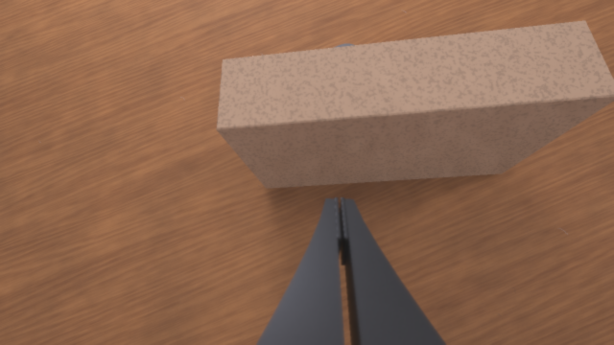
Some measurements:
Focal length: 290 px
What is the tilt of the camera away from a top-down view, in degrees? 21
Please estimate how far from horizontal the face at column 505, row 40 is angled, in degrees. 0
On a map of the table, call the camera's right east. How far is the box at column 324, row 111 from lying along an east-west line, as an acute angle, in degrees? 2
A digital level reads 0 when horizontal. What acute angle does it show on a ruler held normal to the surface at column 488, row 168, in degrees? 0
